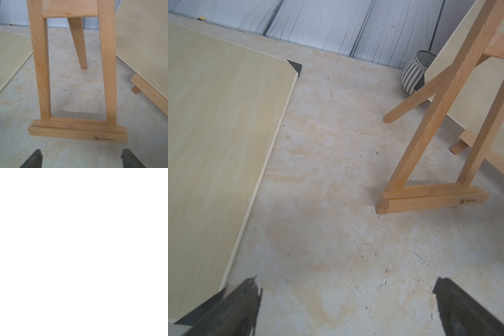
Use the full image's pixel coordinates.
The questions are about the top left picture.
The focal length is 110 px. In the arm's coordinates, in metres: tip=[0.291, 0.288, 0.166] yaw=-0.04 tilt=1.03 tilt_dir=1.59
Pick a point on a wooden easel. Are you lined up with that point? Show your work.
Wooden easel: pixel (40, 71)
Spot straight below the gripper: (90, 158)
Gap right in the image ≈ -0.068 m
Gap up in the image ≈ 0.103 m
Image right, in the arm's axes = (cos(yaw), sin(yaw)) = (cos(-0.04), sin(-0.04)) = (0.999, -0.040)
Image up, in the arm's axes = (-sin(yaw), cos(yaw)) = (0.040, 0.999)
Move = gap right · image right + gap up · image up = -0.068 · (0.999, -0.040) + 0.103 · (0.040, 0.999) = (-0.064, 0.106) m
Target = tip + move = (0.291, 0.288) + (-0.064, 0.106) = (0.227, 0.394) m
Distance to move = √((-0.064)² + 0.106²) = 0.124 m
Lined up (within 0.02 m)? 0.124 ≥ 0.02, so no
